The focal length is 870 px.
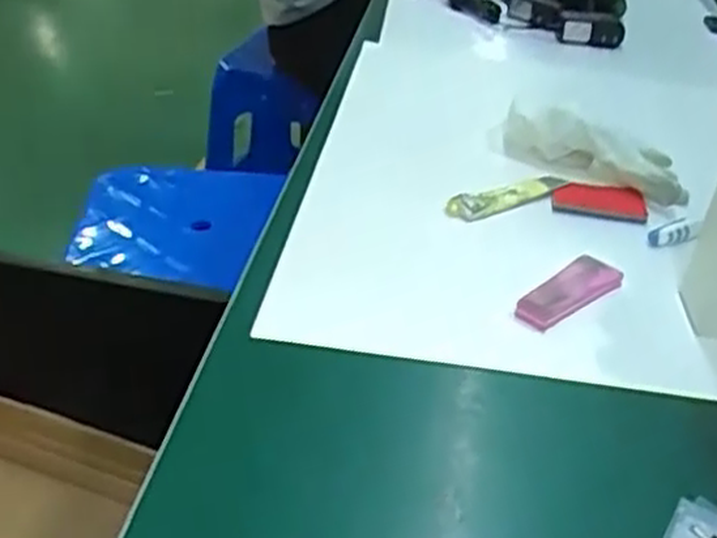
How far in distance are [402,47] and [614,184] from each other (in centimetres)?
36.3

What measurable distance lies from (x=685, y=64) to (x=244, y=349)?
696 mm

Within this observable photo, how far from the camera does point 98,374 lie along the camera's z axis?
0.774 meters

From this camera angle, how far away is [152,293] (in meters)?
0.703

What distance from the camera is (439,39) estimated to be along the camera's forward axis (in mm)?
999

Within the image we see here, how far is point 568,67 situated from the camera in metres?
0.978

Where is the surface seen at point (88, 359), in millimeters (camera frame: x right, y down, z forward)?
(-232, 78, 765)

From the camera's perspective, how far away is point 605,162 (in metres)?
0.673

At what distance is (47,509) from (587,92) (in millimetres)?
706

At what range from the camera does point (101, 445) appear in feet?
2.553

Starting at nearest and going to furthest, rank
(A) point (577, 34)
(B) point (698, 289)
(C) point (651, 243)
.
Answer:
1. (B) point (698, 289)
2. (C) point (651, 243)
3. (A) point (577, 34)

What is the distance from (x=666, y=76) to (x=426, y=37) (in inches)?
10.83

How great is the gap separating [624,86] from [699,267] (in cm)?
49.0

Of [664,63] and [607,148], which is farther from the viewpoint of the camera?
[664,63]

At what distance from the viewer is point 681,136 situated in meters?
0.974

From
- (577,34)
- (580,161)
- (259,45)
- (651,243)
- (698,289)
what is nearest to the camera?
(698,289)

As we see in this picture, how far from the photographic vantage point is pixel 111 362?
76.5cm

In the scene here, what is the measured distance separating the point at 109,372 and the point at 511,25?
23.55 inches

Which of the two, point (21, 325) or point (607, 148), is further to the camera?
point (21, 325)

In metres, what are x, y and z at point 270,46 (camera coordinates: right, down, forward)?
(-0.152, -0.387, 1.531)

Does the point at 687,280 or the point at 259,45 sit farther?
the point at 259,45

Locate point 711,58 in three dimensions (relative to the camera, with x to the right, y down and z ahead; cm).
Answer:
(40.4, -24.2, 98.3)

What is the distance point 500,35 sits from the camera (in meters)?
1.006
